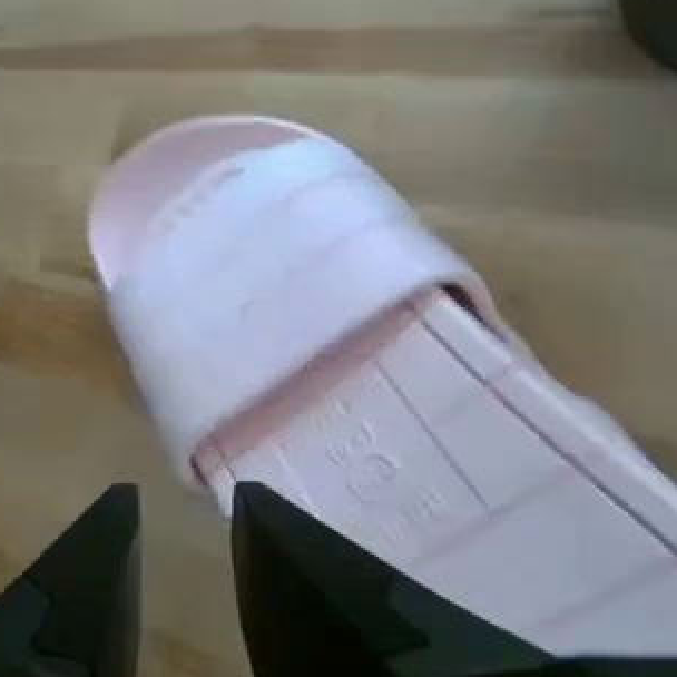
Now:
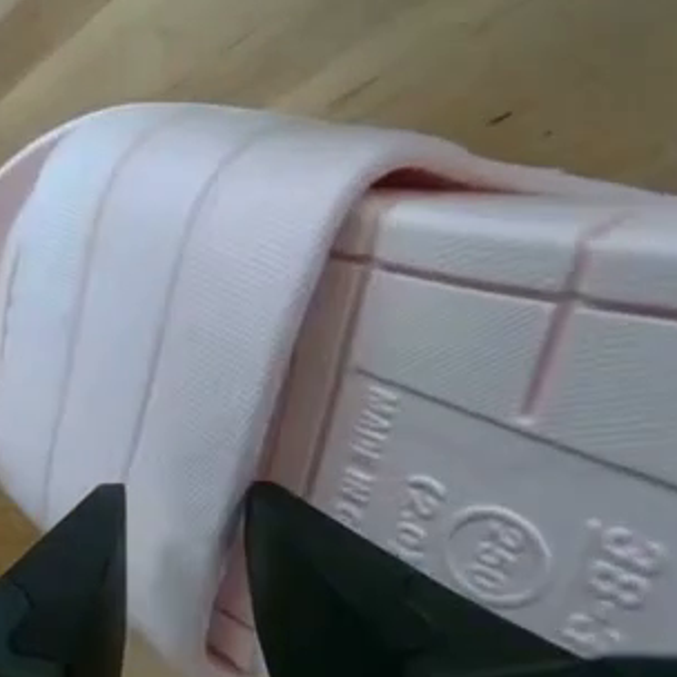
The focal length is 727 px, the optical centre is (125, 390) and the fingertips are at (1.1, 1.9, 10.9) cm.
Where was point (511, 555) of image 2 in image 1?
[380, 478]
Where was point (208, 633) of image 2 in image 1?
[194, 451]
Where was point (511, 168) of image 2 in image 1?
[503, 325]
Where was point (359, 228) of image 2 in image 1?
[424, 297]
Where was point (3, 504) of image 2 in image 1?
[55, 313]
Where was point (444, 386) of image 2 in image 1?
[409, 391]
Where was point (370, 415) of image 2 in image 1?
[366, 385]
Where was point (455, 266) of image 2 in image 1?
[454, 342]
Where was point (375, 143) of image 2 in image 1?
[453, 264]
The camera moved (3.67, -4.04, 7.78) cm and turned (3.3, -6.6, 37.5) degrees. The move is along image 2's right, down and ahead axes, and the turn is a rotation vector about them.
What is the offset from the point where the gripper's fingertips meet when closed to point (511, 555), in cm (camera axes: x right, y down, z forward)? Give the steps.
Same point in image 1: (380, 478)
Lens distortion: small
With the camera's turn undone = (380, 478) rotated by (-3.3, 6.6, -37.5) degrees = (488, 313)
Disparity in y = 313 - 555 = -242 px
Pixels from centre = 313 - 390 = -77 px
Depth = (focal length * move down - pixels from centre * move ahead) / disparity = (727 * (-4.04) - (-77) * 7.78) / (-242) = (-2937.08 - (-599.06)) / (-242) = -2338.02 / (-242) = 9.7 cm
Right of the camera = (x - centre x) * depth / focal length = (511 - 125) * 9.7 / 727 = 5.2 cm
Down from the camera = (y - centre y) * depth / focal length = (555 - 390) * 9.7 / 727 = 2.2 cm
From the fingertips = (right, down, depth) - fingertips = (5.2, 2.2, 9.7) - (1.1, 1.9, 10.9) = (4.1, 0.3, -1.2) cm
Between the fingers? maybe
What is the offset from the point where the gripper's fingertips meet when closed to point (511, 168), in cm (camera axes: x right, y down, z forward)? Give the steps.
Same point in image 1: (503, 325)
Lens distortion: small
With the camera's turn undone = (503, 325) rotated by (-3.3, 6.6, -37.5) degrees = (491, 107)
Disparity in y = 107 - 168 = -61 px
Pixels from centre = 107 - 390 = -283 px
Depth = (focal length * move down - pixels from centre * move ahead) / disparity = (727 * (-4.04) - (-283) * 7.78) / (-61) = (-2937.08 - (-2201.74)) / (-61) = -735.34 / (-61) = 12.1 cm
Right of the camera = (x - centre x) * depth / focal length = (511 - 125) * 12.1 / 727 = 6.4 cm
Down from the camera = (y - centre y) * depth / focal length = (168 - 390) * 12.1 / 727 = -3.7 cm
From the fingertips = (right, down, depth) - fingertips = (6.4, -3.7, 12.1) - (1.1, 1.9, 10.9) = (5.3, -5.6, 1.2) cm
Between the fingers? no
